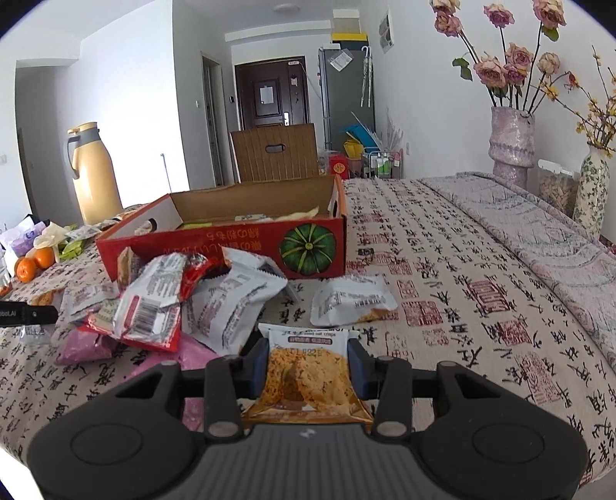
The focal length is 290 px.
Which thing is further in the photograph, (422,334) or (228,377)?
(422,334)

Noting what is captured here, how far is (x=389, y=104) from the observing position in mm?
2033

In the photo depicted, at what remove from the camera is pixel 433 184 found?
0.643 meters

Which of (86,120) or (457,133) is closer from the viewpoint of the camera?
(457,133)

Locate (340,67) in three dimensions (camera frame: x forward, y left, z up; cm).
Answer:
(239.5, -32.3, 220.5)

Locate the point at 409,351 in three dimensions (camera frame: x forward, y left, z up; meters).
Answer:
(0.207, -0.077, -0.057)

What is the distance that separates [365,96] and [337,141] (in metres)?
0.607

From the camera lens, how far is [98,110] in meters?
2.100

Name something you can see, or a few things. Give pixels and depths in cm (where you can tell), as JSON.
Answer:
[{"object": "box", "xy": [232, 242], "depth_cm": 29.0}, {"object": "jar", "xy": [556, 188]}, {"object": "single white packet", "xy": [352, 302], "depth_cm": 23.7}]

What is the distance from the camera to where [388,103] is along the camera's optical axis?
6.754 ft

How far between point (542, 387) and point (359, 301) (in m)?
0.170

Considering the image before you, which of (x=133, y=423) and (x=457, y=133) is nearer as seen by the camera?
(x=133, y=423)

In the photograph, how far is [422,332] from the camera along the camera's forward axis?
0.224m

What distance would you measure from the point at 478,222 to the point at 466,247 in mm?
128

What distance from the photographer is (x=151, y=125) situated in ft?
7.464

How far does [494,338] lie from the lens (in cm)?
20.5

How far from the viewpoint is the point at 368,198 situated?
1.875ft

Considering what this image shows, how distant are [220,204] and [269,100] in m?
4.518
